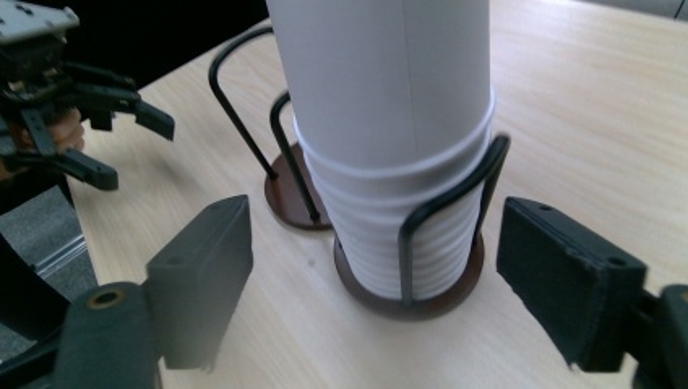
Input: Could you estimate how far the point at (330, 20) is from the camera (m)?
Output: 0.100 m
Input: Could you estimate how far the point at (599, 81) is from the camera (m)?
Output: 0.335 m
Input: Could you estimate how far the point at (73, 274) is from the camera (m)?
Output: 1.153 m
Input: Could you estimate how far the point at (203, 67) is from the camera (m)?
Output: 0.508 m
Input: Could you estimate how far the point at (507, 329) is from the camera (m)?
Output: 0.218 m
